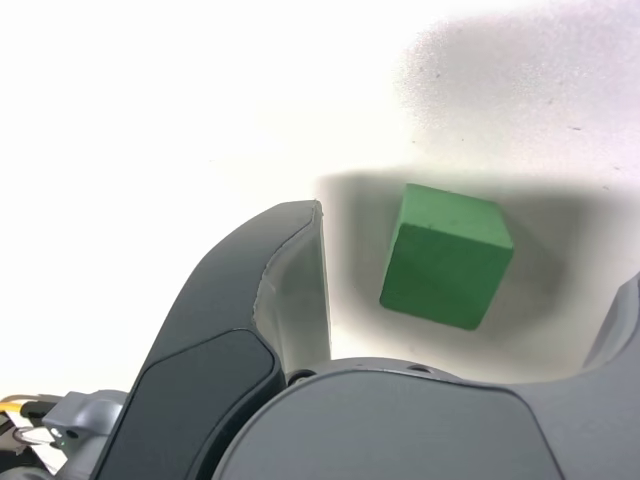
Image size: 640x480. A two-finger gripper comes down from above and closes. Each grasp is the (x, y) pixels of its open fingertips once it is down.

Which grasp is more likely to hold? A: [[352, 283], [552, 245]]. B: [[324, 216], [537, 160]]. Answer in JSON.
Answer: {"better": "A", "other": "slips"}

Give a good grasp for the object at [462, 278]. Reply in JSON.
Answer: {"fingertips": [[368, 224], [514, 260]]}

